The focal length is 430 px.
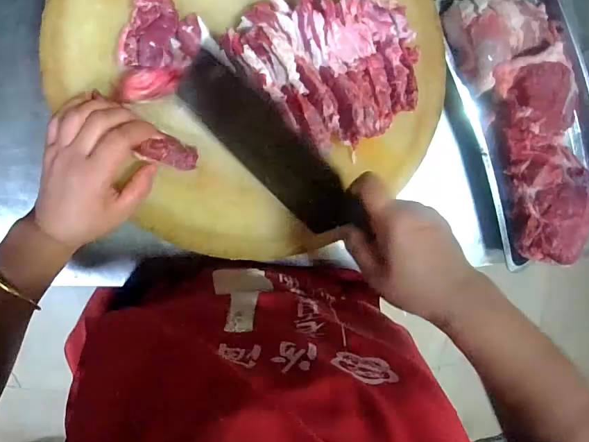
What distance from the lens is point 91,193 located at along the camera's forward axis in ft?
1.046

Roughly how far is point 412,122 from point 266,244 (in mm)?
197

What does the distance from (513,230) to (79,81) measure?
0.539 meters

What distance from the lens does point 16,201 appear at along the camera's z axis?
0.394m

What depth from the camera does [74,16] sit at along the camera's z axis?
1.070ft

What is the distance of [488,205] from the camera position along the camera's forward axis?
0.522 meters

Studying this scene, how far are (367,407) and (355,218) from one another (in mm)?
160

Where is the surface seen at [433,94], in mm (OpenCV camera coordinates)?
(156, -130, 431)

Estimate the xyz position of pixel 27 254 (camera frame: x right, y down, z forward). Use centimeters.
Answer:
(-21.6, 3.1, 30.1)

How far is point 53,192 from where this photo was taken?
31.1 centimetres

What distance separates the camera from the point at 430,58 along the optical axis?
42.1 cm

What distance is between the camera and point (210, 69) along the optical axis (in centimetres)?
36.5

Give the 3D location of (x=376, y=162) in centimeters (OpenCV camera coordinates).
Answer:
(8.5, -5.7, 42.9)

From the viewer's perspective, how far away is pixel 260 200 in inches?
16.00

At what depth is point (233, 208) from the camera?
0.401 m
